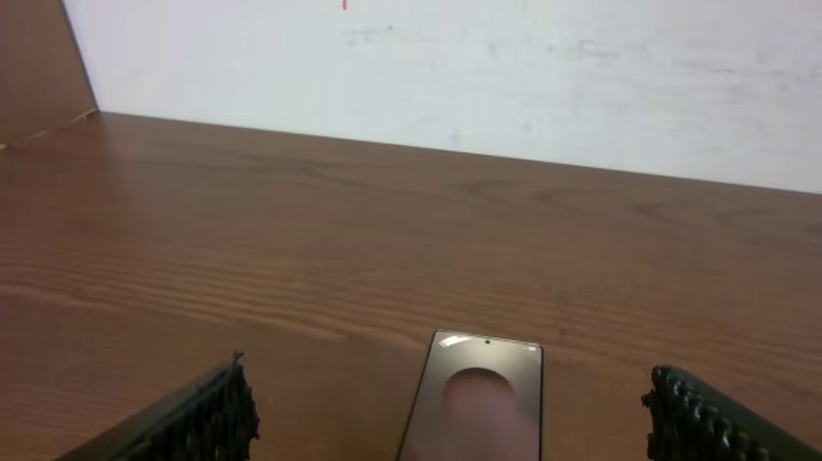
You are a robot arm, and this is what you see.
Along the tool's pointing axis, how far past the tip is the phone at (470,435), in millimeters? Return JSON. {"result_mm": 117}
